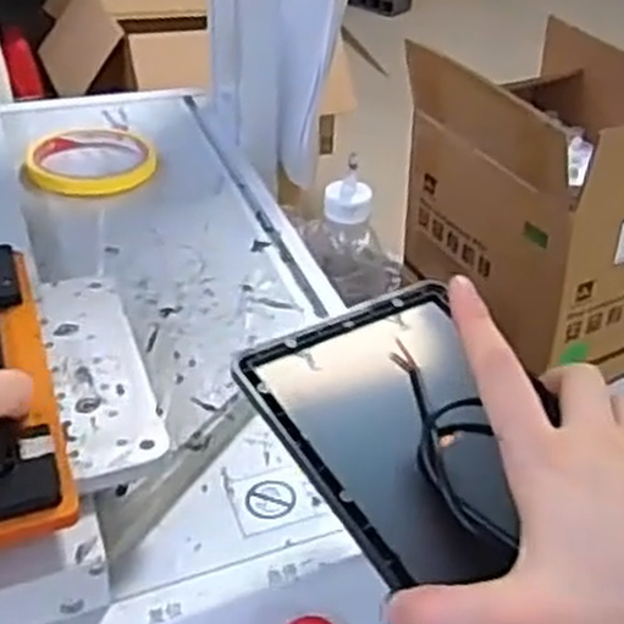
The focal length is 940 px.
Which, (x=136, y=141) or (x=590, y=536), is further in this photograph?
(x=136, y=141)

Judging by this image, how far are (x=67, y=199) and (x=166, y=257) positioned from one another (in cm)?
10.9

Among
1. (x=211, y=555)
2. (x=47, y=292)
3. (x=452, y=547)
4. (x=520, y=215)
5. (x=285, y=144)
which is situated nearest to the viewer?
(x=452, y=547)

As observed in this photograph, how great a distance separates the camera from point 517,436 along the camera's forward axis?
342mm

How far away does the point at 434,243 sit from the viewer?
1288 mm

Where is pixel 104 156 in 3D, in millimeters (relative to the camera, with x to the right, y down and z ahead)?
(-160, -123, 756)

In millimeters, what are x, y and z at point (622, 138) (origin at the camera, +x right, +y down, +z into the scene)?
(330, -184, 960)

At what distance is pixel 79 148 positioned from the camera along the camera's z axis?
30.06 inches

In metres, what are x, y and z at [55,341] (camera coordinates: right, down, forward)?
(-0.125, 0.013, 0.493)

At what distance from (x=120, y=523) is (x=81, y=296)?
132 millimetres

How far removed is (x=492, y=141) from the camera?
109.8cm

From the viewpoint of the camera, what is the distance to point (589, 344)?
117.2cm

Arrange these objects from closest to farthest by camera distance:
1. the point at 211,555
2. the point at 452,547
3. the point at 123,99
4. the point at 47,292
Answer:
the point at 452,547, the point at 211,555, the point at 47,292, the point at 123,99

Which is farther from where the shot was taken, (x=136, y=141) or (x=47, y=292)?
(x=136, y=141)

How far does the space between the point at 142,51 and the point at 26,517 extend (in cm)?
166.5

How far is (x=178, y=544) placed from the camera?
447mm

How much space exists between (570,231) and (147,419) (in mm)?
710

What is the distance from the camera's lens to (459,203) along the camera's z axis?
1.21 meters

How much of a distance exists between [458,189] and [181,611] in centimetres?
87.0

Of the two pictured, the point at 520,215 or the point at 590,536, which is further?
the point at 520,215

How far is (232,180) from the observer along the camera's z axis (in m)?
0.73

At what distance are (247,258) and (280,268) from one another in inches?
0.95

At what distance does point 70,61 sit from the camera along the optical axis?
2309mm
